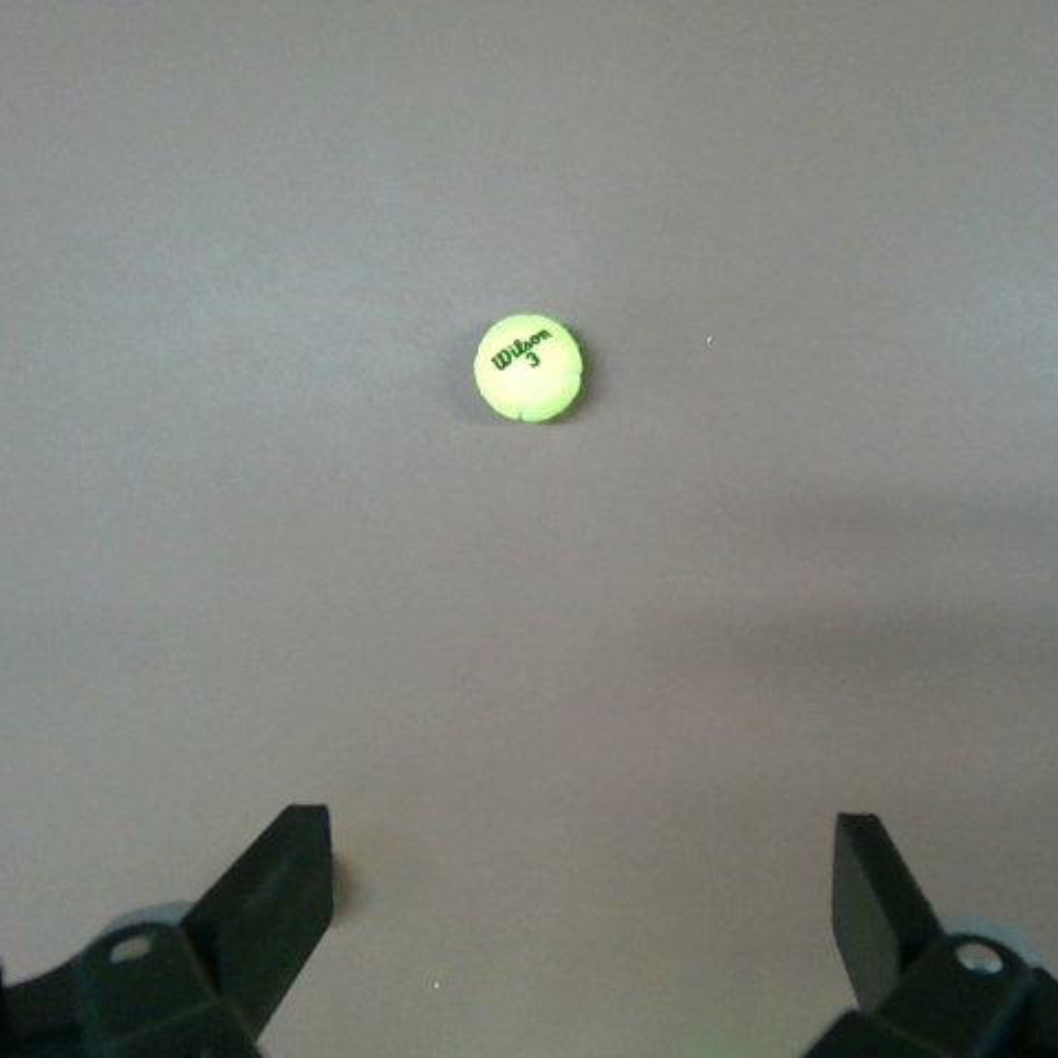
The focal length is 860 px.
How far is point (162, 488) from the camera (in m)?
0.600
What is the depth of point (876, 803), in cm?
64.2
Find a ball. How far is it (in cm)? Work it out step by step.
Pixel: (530, 358)
Opposite edges: (474, 368), (580, 368)
Size in the image = 580 − 474 = 106 px
Actual size ≈ 6.7 cm
Distance = focal length × actual size / size in the image = 860 × 6.7 / 106 = 54.4 cm
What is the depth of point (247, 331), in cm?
58.4
